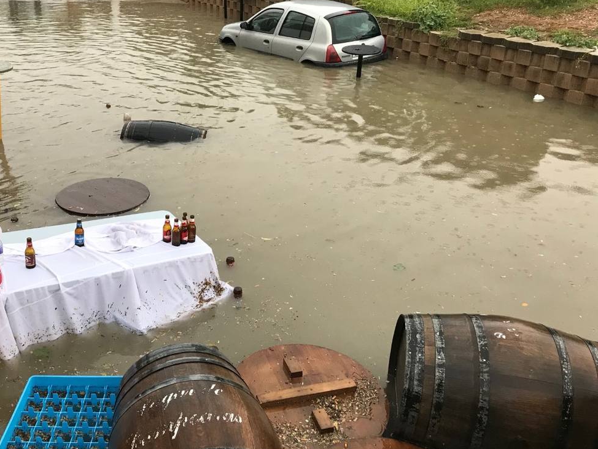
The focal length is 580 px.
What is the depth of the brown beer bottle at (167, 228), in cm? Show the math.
Opposite edges: (167, 213), (166, 242)
Physical size ≈ 25.5 cm
Size in the image = √((167 - 166)² + (242 - 213)²) = 29 px
Distance = focal length · physical size / size in the image = 580 · 25.5 / 29 = 510.0 cm
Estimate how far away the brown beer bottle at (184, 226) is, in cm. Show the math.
Opposite edges: (184, 212), (184, 244)
Physical size ≈ 28.1 cm
Size in the image = 244 - 212 = 32 px
Distance = focal length · physical size / size in the image = 580 · 28.1 / 32 = 509.3 cm
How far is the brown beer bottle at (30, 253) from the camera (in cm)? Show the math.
Opposite edges: (29, 237), (31, 268)
Physical size ≈ 25.3 cm
Size in the image = √((31 - 29)² + (268 - 237)²) = 31 px
Distance = focal length · physical size / size in the image = 580 · 25.3 / 31 = 473.4 cm
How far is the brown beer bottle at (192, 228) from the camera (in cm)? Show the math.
Opposite edges: (192, 214), (192, 242)
Physical size ≈ 25.0 cm
Size in the image = 242 - 214 = 28 px
Distance = focal length · physical size / size in the image = 580 · 25.0 / 28 = 517.9 cm
